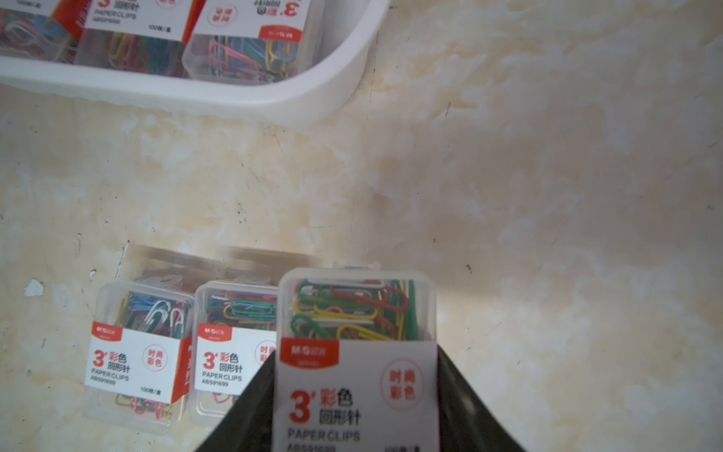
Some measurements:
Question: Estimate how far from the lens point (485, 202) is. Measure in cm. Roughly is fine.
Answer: 15 centimeters.

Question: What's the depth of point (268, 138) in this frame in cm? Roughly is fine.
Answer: 15 centimeters.

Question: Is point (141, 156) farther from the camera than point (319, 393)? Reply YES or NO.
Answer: YES.

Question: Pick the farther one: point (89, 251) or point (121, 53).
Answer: Point (89, 251).

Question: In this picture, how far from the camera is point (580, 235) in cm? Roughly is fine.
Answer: 15 centimeters.

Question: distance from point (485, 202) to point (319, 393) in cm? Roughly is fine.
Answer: 13 centimeters.

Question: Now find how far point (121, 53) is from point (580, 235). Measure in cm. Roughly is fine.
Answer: 26 centimeters.

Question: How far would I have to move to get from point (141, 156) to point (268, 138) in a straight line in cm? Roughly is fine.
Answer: 8 centimeters.

